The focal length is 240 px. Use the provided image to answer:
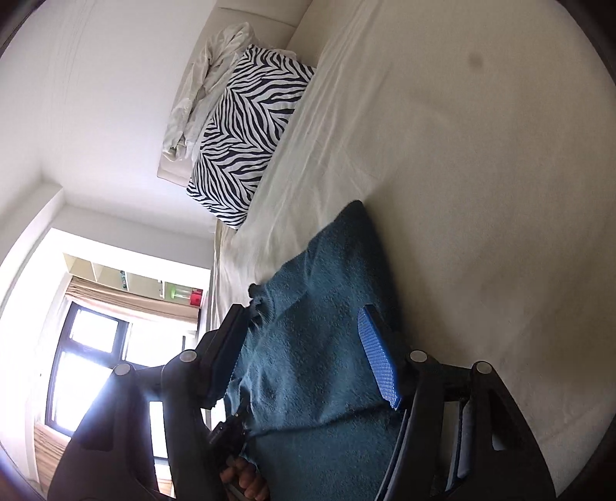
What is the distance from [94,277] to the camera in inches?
74.78

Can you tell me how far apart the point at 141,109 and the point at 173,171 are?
60.6 centimetres

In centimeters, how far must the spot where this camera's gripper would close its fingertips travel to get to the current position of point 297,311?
8.8

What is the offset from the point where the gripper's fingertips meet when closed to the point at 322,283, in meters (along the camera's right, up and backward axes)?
(0.018, 0.009, -0.064)

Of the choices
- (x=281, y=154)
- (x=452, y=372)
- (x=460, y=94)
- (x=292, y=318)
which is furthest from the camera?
(x=281, y=154)

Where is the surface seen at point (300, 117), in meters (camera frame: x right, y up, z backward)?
(0.002, 0.256, -0.415)

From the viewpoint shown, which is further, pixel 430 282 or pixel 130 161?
pixel 130 161

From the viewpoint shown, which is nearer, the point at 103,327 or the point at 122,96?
the point at 122,96

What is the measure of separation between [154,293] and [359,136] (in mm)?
2693

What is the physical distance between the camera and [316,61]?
46.6cm

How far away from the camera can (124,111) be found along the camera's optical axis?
126.8 cm

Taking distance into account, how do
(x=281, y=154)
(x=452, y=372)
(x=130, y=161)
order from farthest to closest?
(x=130, y=161), (x=281, y=154), (x=452, y=372)

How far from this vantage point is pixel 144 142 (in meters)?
1.495

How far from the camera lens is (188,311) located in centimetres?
234.2

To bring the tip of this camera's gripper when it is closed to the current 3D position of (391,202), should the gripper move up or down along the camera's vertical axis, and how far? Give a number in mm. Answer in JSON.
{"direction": "up", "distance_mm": 69}

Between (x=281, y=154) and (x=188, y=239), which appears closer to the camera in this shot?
(x=281, y=154)

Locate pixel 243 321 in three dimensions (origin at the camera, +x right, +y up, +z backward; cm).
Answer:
(-2.5, -3.2, -10.2)

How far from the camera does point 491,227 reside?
0.084 meters

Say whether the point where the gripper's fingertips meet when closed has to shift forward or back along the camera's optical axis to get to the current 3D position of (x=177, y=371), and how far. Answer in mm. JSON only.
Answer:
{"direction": "back", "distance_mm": 66}

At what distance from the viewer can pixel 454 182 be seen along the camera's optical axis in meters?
0.107

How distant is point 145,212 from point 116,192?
37.3 cm

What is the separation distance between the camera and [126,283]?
6.744 ft

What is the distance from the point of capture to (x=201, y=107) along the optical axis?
679mm

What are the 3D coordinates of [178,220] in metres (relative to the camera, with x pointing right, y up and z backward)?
(-1.147, 0.274, -2.060)

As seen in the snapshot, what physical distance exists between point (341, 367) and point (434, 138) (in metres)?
0.164

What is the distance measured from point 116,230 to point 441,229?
2.560 meters

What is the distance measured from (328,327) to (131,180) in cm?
225.0
